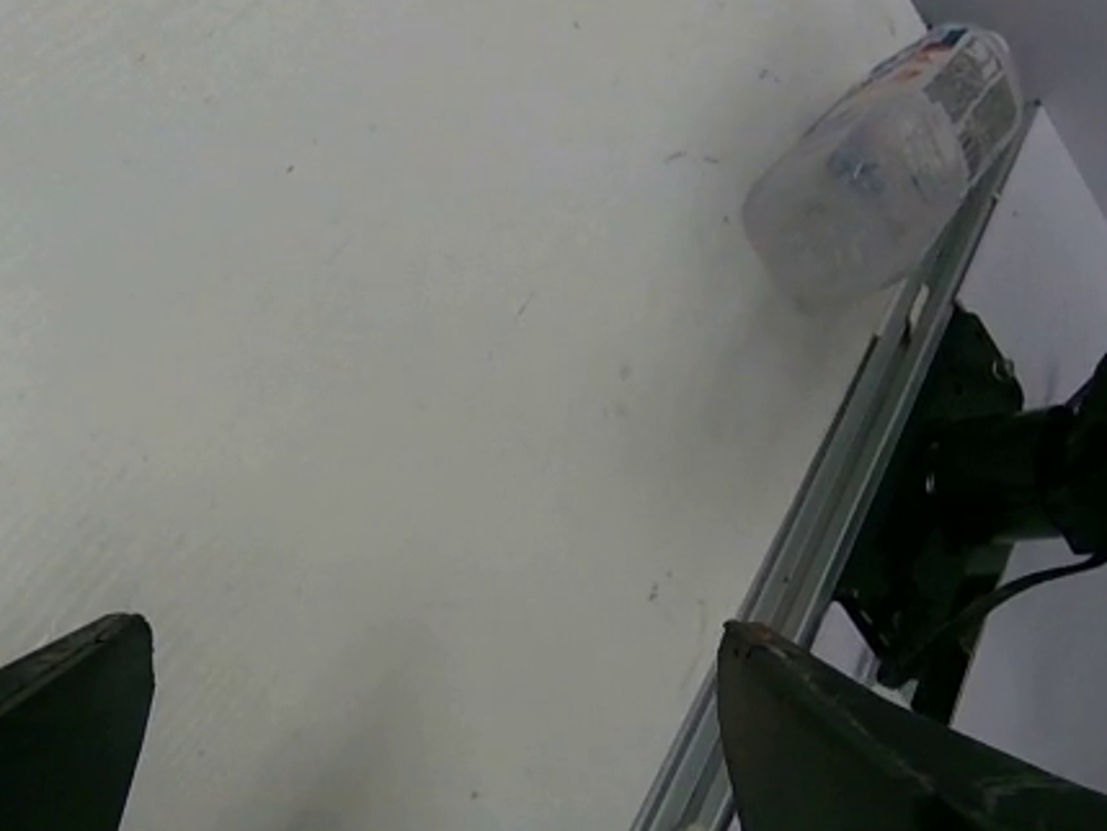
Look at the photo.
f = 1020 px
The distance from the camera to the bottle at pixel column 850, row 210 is 43.5 cm.
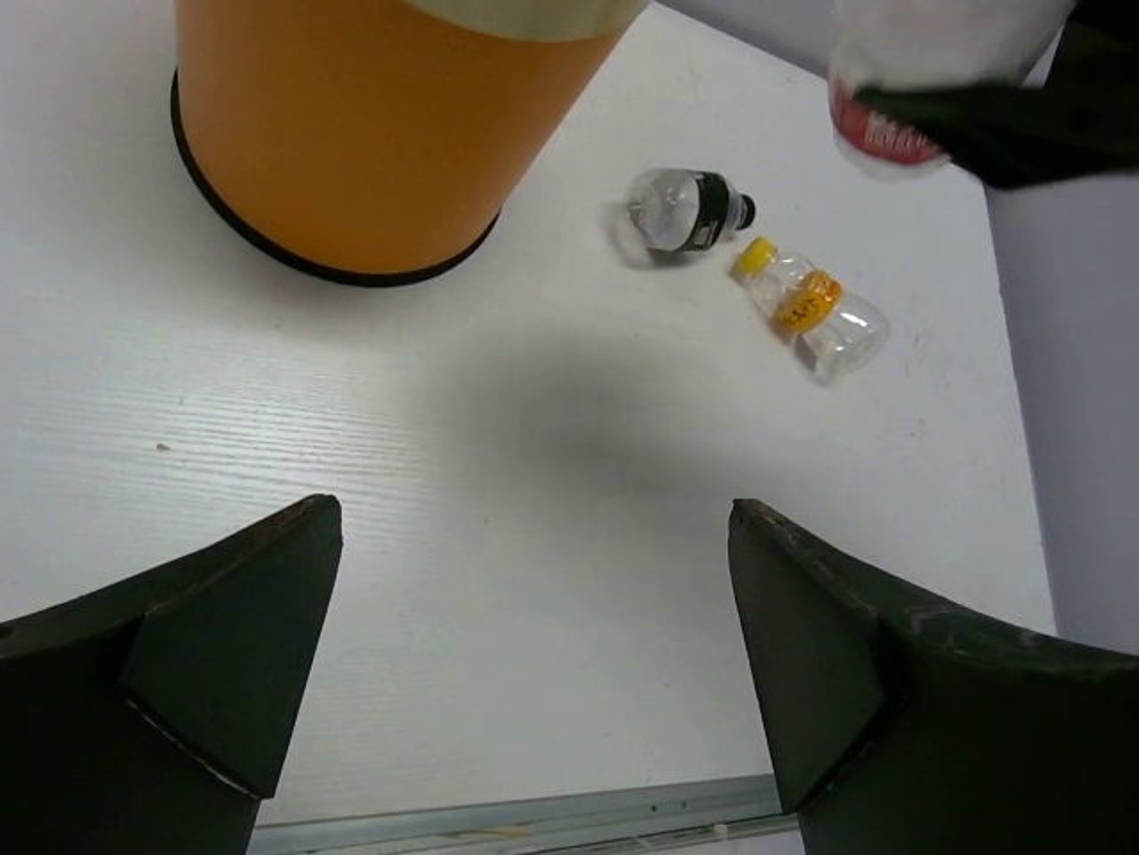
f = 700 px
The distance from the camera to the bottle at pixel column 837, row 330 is 64.0 cm.
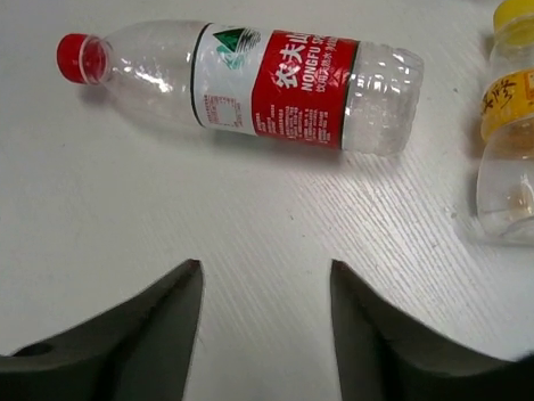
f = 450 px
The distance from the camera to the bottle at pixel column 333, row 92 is 23.8 cm.
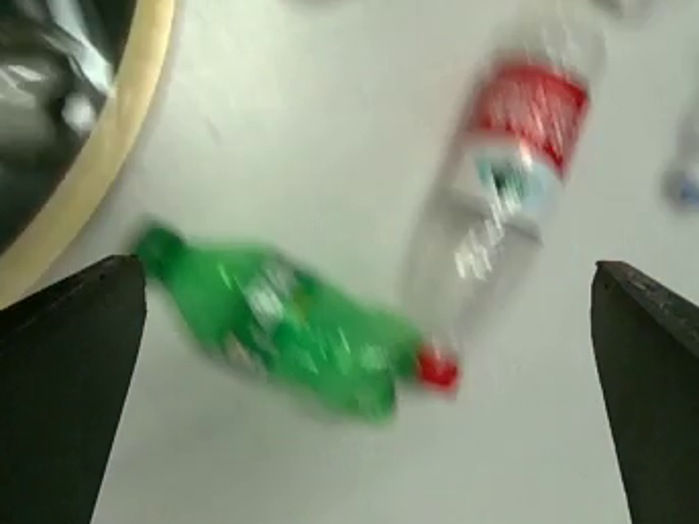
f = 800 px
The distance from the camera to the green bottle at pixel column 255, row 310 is 39.2 cm.
